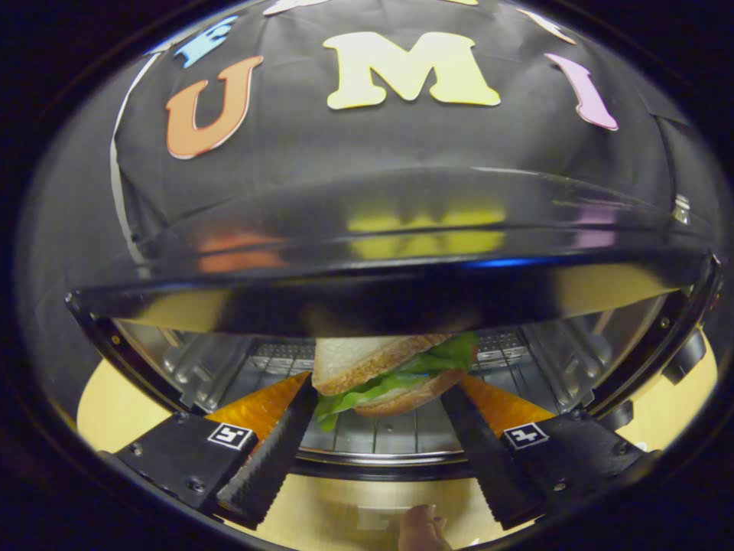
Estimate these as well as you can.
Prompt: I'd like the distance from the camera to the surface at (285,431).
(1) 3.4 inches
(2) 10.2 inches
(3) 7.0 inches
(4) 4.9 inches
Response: (1)

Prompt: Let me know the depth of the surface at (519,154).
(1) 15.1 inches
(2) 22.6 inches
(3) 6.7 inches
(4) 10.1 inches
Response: (1)

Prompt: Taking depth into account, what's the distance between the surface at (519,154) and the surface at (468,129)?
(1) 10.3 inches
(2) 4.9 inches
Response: (2)

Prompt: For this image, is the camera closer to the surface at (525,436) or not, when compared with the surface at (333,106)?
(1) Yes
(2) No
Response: (1)

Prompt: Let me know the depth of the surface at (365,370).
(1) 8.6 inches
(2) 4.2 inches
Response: (2)

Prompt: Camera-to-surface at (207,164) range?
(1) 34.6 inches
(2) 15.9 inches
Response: (2)

